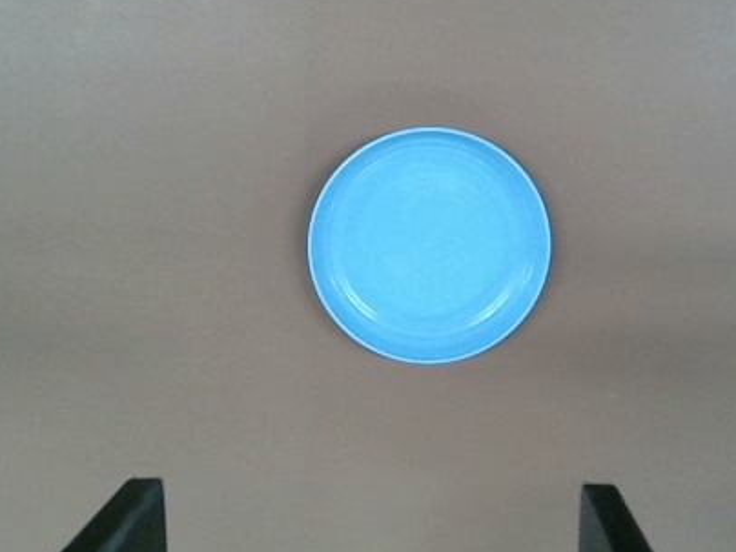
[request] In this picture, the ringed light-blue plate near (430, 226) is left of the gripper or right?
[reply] right
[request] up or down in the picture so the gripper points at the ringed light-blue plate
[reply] up
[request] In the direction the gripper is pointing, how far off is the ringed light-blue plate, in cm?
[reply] 43.3 cm
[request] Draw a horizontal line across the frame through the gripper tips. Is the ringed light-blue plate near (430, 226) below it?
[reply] no
